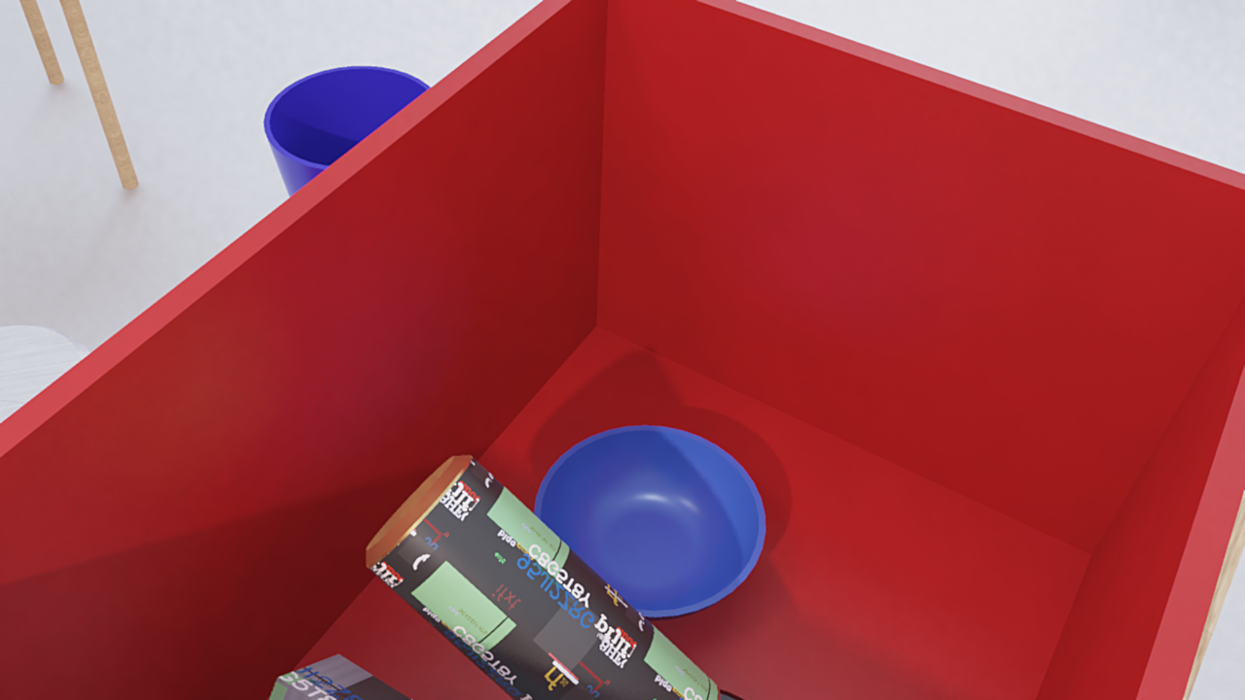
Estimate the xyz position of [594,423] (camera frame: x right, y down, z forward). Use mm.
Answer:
(-14, 38, 616)

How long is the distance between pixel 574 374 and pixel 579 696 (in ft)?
0.832

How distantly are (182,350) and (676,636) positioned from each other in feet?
0.868

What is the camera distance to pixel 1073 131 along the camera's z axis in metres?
0.440

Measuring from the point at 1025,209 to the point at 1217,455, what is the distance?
0.161 m

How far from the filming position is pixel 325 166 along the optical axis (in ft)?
1.895

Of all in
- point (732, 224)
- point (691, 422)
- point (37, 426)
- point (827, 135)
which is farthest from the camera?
point (691, 422)

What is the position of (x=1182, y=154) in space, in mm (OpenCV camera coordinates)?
(204, -71, 433)

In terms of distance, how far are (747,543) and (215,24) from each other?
7.333ft

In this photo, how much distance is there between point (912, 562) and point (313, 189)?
332 millimetres

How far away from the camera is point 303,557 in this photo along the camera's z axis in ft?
1.585

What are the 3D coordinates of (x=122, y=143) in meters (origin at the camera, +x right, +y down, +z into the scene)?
(-0.848, -0.350, 2.015)

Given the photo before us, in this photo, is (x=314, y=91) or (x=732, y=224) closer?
(x=732, y=224)

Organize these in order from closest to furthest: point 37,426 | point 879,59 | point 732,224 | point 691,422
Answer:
point 37,426 → point 879,59 → point 732,224 → point 691,422

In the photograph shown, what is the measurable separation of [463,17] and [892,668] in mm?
2193

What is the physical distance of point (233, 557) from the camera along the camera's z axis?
43.8cm

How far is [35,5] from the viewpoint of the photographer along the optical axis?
216.8 centimetres

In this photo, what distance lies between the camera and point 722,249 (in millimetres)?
575

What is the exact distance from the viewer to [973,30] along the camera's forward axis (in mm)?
2547

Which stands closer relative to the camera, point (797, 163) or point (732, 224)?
point (797, 163)

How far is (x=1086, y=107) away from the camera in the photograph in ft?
7.769

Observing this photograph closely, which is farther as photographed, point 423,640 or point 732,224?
point 732,224

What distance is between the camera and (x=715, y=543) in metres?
0.560
